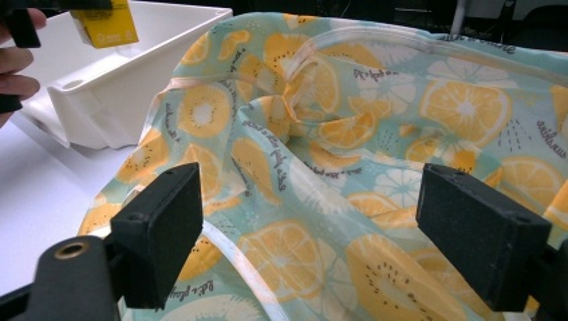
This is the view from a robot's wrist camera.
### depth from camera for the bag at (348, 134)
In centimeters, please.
23.1

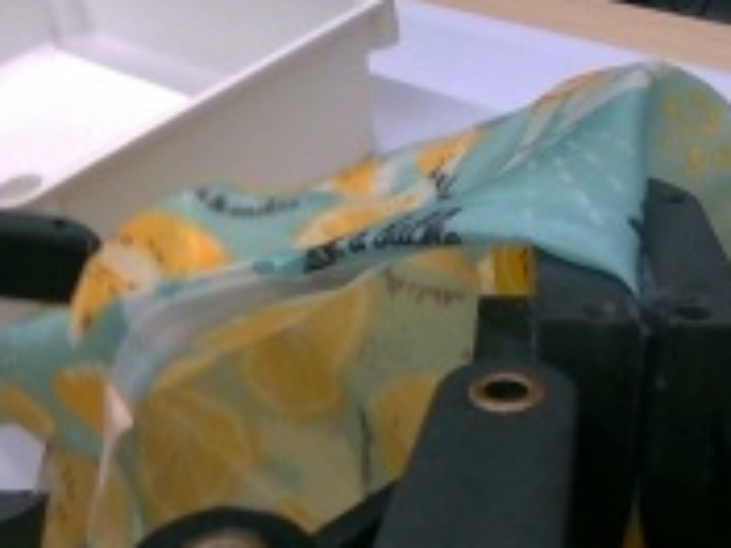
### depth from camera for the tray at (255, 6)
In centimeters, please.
46.9

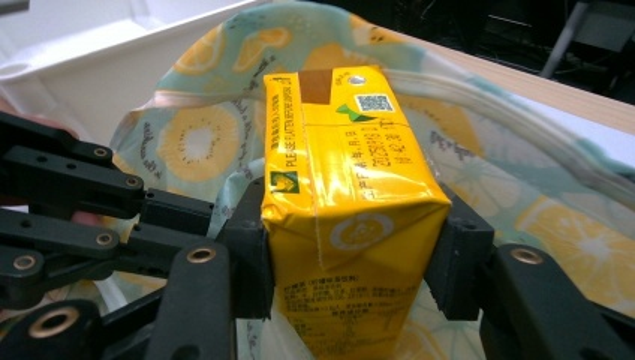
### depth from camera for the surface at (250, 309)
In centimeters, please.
7.8

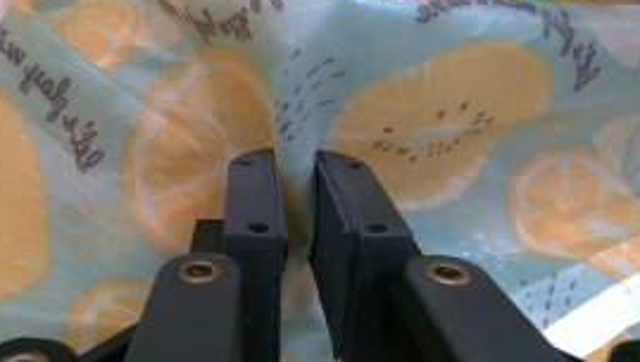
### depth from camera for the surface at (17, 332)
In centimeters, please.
9.8

